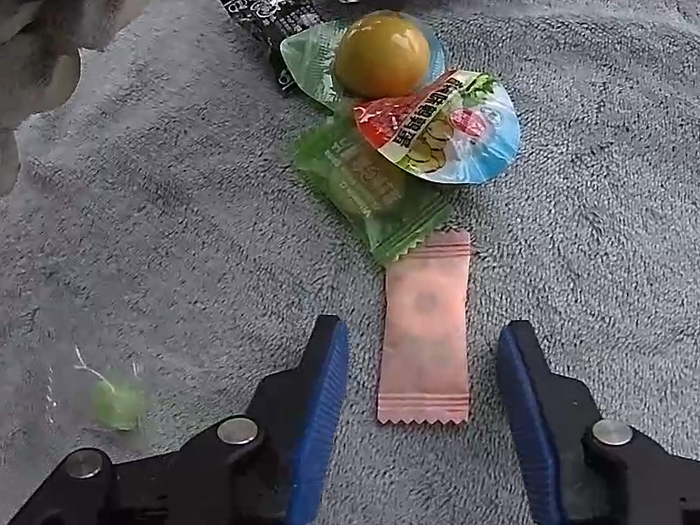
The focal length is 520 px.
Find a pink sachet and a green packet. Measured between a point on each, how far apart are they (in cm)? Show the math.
Pink sachet: pixel (425, 375), depth ≈ 12.1 cm
Green packet: pixel (393, 207), depth ≈ 13.9 cm
Gap in the image plane ≈ 4.1 cm
Depth gap = 13.9 - 12.1 = 1.8 cm
Total distance = sqrt(gap in the image plane^2 + depth gap^2) = sqrt(4.1^2 + 1.8^2) = 4.5 cm
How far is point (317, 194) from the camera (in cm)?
14.7
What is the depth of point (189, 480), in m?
0.066
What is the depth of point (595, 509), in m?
0.066
